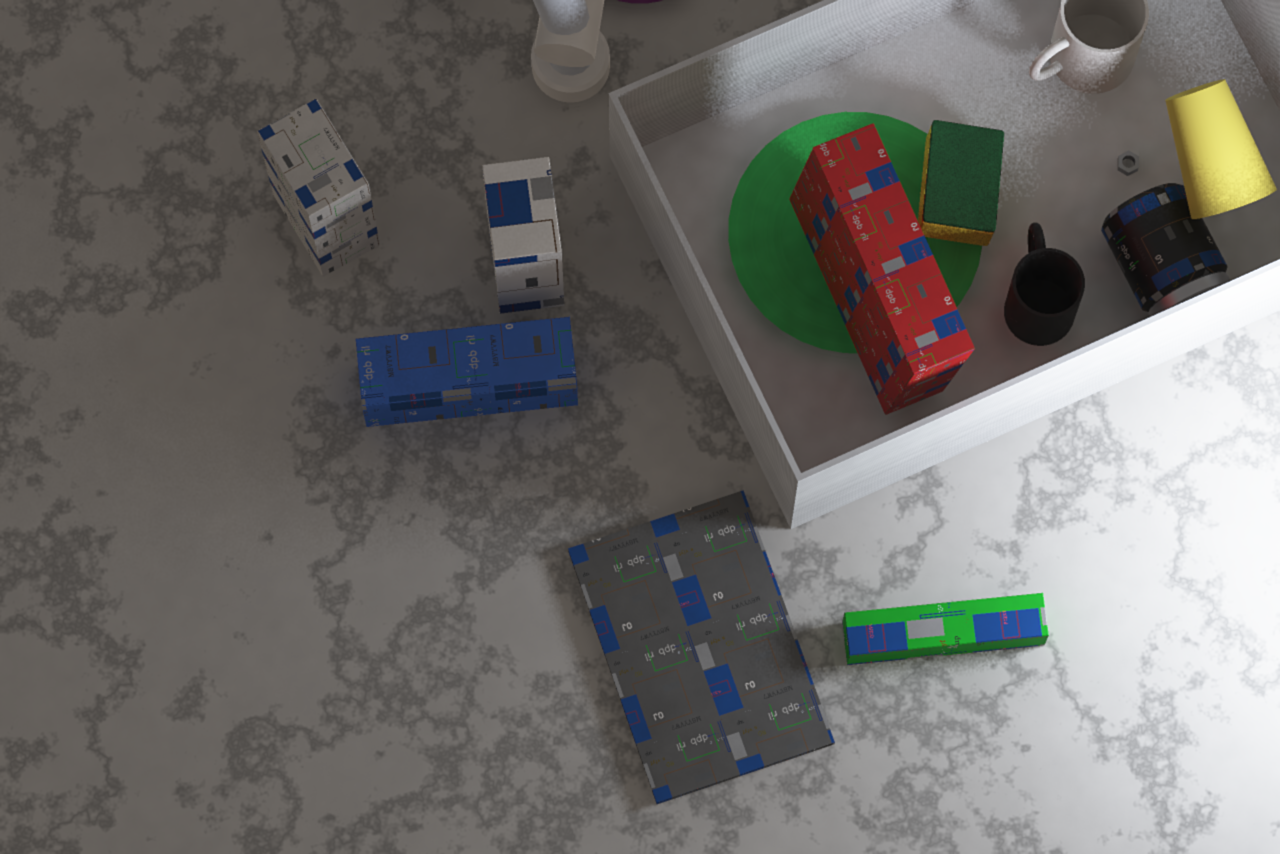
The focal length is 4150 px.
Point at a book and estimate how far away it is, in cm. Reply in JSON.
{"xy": [700, 647], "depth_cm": 378.1}
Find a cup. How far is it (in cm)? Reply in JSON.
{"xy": [1216, 151], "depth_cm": 376.2}
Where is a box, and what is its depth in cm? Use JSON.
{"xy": [319, 187], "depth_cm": 372.4}
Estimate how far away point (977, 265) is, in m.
3.871
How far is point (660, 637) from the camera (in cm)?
378.3
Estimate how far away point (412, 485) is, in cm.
383.2
